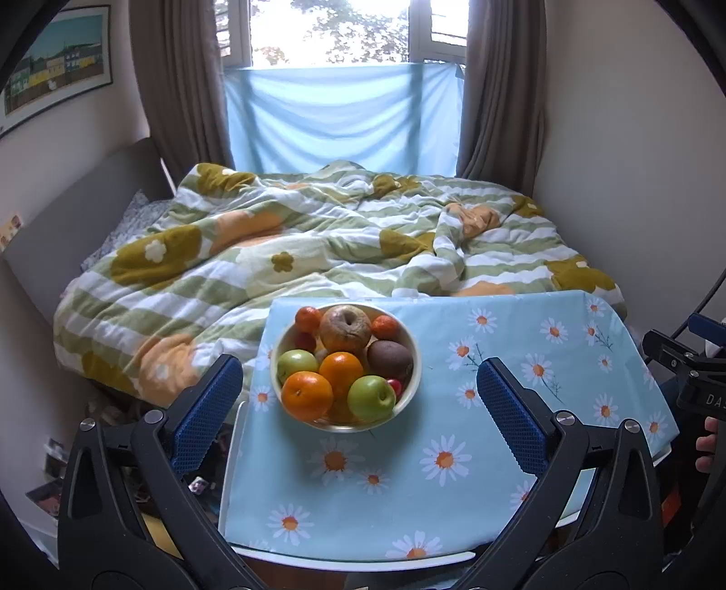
At what distance from the camera does the spot at pixel 338,119 appear? Give it in inches. Answer: 53.1 in or so.
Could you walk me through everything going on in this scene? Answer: A bowl of mixed fruit sits on a table covered with a light blue, daisy-print cloth, with dark gripper jaws with blue pads reaching in from both sides. Behind the table is a bed with a green, white and orange patterned duvet. At the back, a window has grey-brown curtains and a light blue cloth covering its lower part.
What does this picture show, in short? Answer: It shows a bowl of fruit on a flowery blue tablecloth in a bedroom, seen between the jaws of robotic grippers.
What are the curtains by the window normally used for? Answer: They are used to block light and give privacy.
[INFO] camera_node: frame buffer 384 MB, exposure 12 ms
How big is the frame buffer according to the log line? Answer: 384 MB
